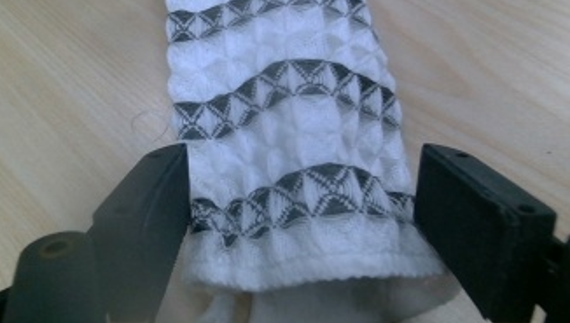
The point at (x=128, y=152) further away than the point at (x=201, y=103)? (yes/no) yes
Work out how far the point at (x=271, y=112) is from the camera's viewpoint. approximately 92 millimeters
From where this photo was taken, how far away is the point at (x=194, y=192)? approximately 94 millimeters
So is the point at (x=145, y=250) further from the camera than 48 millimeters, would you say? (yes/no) yes
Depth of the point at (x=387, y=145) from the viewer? approximately 98 millimeters
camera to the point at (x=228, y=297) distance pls approximately 104 millimeters
